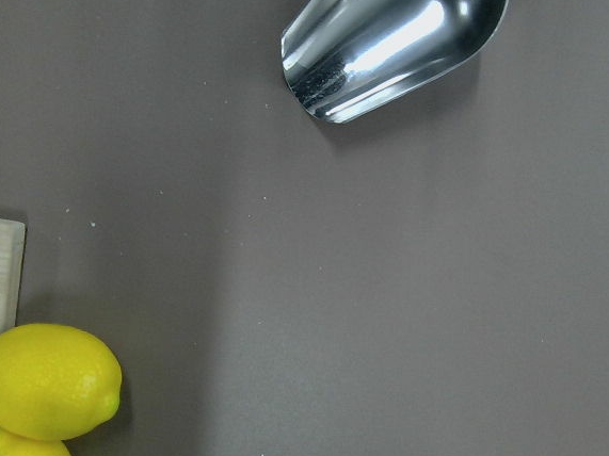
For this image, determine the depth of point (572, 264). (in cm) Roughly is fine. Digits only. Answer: 34
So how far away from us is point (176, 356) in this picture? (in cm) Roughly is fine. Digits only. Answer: 35
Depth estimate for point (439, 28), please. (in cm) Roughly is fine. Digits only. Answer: 31
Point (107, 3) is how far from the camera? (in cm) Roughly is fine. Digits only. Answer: 34
